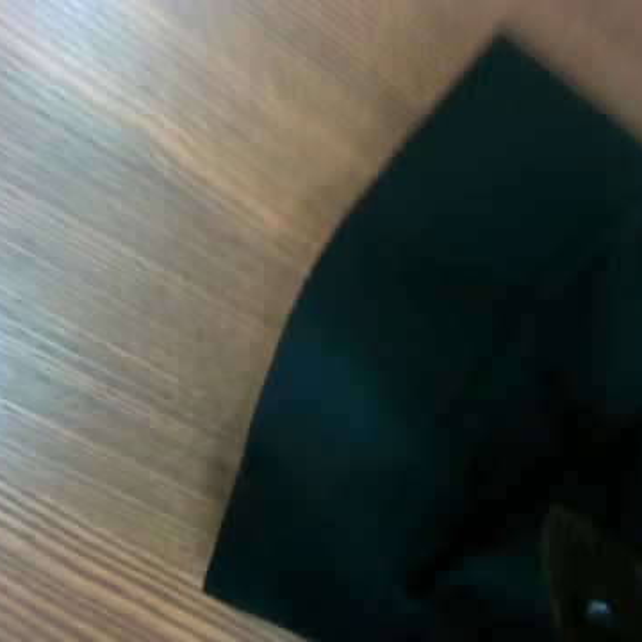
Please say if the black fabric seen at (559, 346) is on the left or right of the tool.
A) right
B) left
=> A
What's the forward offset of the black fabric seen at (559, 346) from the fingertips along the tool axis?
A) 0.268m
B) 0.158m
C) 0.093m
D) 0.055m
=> C
